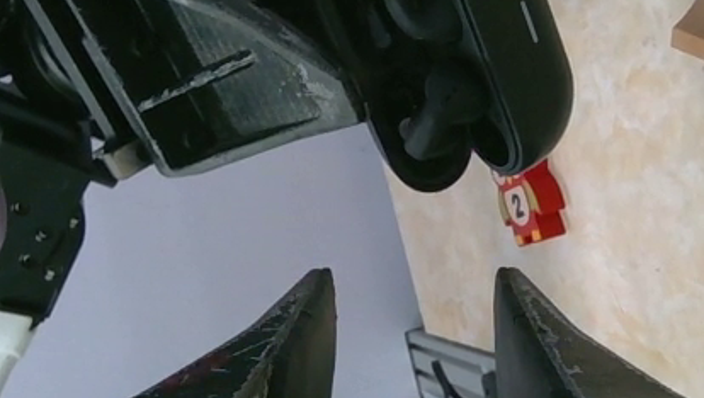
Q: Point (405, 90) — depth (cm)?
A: approximately 18 cm
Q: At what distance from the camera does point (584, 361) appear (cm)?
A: approximately 9 cm
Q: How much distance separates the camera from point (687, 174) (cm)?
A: approximately 34 cm
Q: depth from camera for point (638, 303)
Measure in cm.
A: approximately 40 cm
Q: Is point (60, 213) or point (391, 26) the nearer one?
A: point (391, 26)
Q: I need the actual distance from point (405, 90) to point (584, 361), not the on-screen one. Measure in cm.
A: approximately 10 cm
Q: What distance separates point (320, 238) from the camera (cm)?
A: approximately 80 cm
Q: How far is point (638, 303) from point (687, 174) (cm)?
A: approximately 10 cm
